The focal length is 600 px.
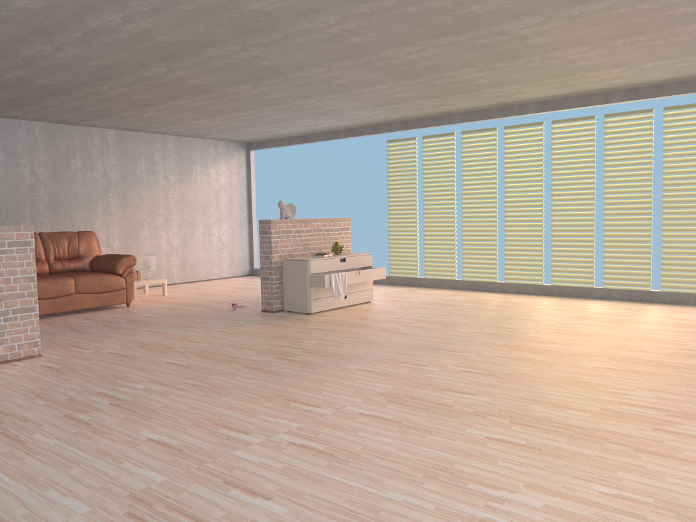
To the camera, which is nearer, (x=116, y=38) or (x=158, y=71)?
(x=116, y=38)

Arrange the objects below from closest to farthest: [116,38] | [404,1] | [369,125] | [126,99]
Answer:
[404,1], [116,38], [126,99], [369,125]

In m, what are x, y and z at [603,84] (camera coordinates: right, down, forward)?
(2.83, -1.96, 6.69)

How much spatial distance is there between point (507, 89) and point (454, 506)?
5610 millimetres

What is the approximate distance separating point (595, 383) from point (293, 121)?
6.18 m

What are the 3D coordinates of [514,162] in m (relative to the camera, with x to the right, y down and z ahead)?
(2.19, -1.30, 7.94)

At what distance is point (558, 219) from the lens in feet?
25.0

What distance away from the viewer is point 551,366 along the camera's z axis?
4.21 m

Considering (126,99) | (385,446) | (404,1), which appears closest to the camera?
(385,446)

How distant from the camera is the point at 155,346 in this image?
16.8 ft

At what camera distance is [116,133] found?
30.2ft

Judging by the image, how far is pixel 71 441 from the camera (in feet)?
9.71

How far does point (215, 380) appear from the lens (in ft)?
13.2

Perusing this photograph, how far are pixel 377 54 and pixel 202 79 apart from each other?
1.88 meters

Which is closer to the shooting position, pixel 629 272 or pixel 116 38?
pixel 116 38

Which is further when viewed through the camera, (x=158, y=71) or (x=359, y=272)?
(x=359, y=272)

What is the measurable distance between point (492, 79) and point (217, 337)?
383cm

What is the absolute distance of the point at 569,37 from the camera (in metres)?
4.86

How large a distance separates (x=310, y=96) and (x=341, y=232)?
1.74 meters

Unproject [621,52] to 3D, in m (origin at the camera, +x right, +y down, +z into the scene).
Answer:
(2.43, -1.85, 5.35)

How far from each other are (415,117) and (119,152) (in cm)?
453

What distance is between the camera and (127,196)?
30.7 feet

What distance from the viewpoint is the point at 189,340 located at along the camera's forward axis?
539 centimetres
